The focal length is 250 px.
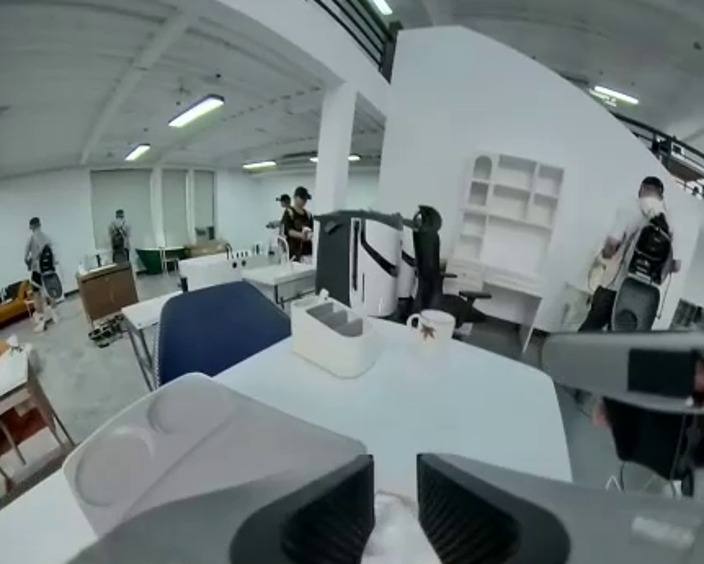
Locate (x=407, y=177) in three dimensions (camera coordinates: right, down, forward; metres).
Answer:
(0.617, -1.237, 2.802)

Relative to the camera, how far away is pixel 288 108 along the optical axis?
306.6 cm

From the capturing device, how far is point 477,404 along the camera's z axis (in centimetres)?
35.5

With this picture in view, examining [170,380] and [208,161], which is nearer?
[170,380]

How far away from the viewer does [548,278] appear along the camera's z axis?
215.8 cm

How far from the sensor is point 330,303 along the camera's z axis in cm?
51.8

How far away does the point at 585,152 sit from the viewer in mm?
1774

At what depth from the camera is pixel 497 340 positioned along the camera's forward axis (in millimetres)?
2251

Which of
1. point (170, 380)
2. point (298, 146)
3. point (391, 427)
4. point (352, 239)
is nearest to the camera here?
point (391, 427)

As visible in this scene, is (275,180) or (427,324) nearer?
(427,324)

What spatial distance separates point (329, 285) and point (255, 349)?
144.4cm

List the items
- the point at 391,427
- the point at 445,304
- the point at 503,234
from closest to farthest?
the point at 391,427
the point at 445,304
the point at 503,234

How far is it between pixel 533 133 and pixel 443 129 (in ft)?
3.097

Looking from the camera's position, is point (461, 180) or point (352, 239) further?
point (461, 180)

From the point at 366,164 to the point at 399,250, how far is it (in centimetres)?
354.1

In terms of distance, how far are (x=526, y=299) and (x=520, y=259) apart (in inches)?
19.05

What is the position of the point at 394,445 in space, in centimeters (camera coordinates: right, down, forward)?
(5.3, 21.6, 27.8)

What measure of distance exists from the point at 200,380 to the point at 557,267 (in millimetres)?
2968

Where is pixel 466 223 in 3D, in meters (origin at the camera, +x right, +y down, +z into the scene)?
(1.219, -0.677, 2.529)

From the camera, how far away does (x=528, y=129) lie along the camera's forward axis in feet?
6.650

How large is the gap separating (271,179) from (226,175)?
1.245 meters

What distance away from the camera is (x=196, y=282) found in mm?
3610

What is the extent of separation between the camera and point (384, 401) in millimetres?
366
